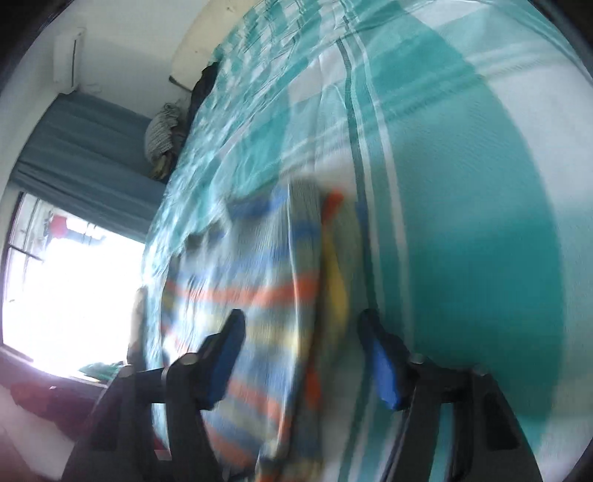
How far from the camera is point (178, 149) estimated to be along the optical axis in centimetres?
185.2

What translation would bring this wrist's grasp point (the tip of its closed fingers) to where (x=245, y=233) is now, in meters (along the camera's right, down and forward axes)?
(-0.049, -0.057, 0.069)

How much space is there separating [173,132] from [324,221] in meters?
2.328

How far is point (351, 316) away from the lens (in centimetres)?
11.2

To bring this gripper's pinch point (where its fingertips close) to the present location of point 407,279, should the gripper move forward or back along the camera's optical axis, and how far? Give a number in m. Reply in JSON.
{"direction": "back", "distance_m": 0.035}

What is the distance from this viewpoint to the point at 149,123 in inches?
62.83

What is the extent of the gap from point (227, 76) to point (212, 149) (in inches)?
30.03

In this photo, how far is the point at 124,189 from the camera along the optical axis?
154.2 centimetres

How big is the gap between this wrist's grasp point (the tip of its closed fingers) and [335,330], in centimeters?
2.4

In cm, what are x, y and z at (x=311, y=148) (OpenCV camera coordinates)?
(0.9, -8.6, 17.1)

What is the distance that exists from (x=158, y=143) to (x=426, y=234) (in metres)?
2.340

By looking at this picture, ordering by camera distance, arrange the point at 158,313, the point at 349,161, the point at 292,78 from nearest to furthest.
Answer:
the point at 349,161 < the point at 292,78 < the point at 158,313

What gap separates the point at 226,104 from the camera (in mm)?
708

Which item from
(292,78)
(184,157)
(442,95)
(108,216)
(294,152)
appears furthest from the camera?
(108,216)

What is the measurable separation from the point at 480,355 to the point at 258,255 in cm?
15.6

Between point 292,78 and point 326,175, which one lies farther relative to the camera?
point 292,78

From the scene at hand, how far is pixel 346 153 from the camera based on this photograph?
14.0 cm

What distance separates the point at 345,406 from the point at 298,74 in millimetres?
363

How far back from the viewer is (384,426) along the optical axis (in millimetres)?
81

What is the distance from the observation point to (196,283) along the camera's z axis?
28.2 centimetres

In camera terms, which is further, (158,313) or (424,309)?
(158,313)

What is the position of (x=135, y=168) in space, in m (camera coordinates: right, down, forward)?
(-1.622, -0.868, 1.709)

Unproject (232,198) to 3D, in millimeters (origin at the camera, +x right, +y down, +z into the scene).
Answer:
(-81, -70, 265)

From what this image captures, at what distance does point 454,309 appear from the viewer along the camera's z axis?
0.246 feet

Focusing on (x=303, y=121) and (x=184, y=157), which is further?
(x=184, y=157)

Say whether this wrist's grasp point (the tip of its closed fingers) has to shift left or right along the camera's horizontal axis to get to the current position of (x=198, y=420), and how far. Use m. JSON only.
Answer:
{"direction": "left", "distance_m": 0.030}

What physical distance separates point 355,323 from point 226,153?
33.1 cm
